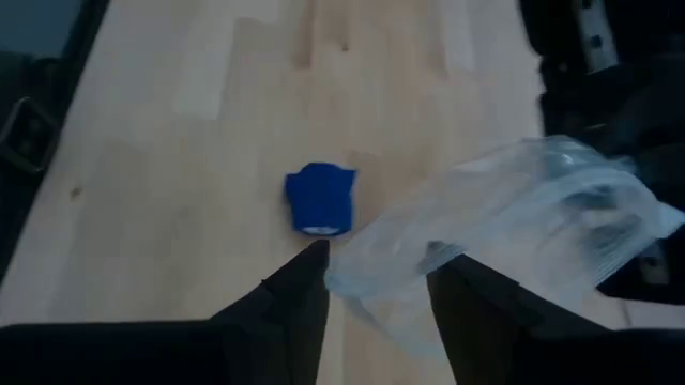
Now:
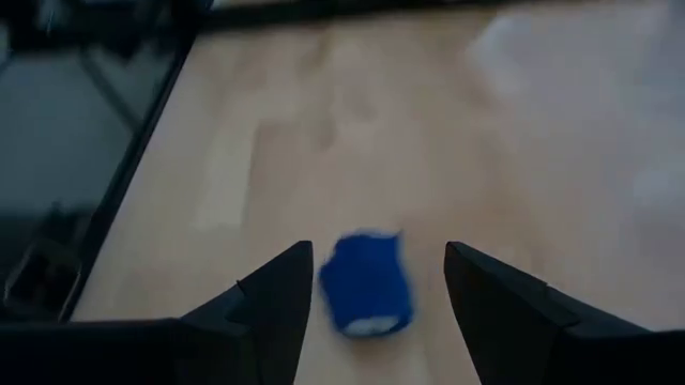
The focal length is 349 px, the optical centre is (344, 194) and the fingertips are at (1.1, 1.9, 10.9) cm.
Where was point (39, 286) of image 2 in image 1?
[24, 141]
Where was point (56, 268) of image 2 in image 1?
[39, 123]
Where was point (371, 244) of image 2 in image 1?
[334, 172]
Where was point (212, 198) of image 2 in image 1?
[186, 86]
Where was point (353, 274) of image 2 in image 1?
[318, 193]
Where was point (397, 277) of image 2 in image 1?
[349, 203]
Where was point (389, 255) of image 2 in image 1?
[346, 183]
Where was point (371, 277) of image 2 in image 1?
[331, 199]
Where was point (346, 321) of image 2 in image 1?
[302, 225]
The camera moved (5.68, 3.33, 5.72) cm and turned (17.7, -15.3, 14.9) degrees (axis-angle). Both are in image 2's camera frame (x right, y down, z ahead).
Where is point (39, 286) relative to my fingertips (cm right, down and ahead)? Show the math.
In image 1: (24, 141)
Lens distortion: small
With the camera's turn undone = (24, 141) rotated by (-17.7, 15.3, -14.9) degrees = (168, 310)
Shift in x = 168 - 39 = 129 px
Pixels from centre = 168 - 344 = -176 px
Depth = (focal length · move right - pixels from centre · move ahead) / shift = (349 · 5.68 - (-176) · 5.72) / 129 = (1982.32 - (-1006.72)) / 129 = 2989.04 / 129 = 23.2 cm
Right of the camera ≈ -20.7 cm
Down from the camera ≈ 6.2 cm
From the fingertips = (right, down, depth) - fingertips = (-20.7, 6.2, 23.2) - (1.1, 1.9, 10.9) = (-21.8, 4.3, 12.3) cm
Between the fingers? no
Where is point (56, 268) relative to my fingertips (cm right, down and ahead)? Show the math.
In image 1: (39, 123)
Lens distortion: small
With the camera's turn undone = (39, 123) rotated by (-17.7, 15.3, -14.9) degrees = (177, 292)
Shift in x = 177 - 56 = 121 px
Pixels from centre = 177 - 344 = -167 px
Depth = (focal length · move right - pixels from centre · move ahead) / shift = (349 · 5.68 - (-167) · 5.72) / 121 = (1982.32 - (-955.24)) / 121 = 2937.56 / 121 = 24.3 cm
Right of the camera ≈ -20.4 cm
Down from the camera ≈ 5.3 cm
From the fingertips = (right, down, depth) - fingertips = (-20.4, 5.3, 24.3) - (1.1, 1.9, 10.9) = (-21.5, 3.4, 13.4) cm
Between the fingers? no
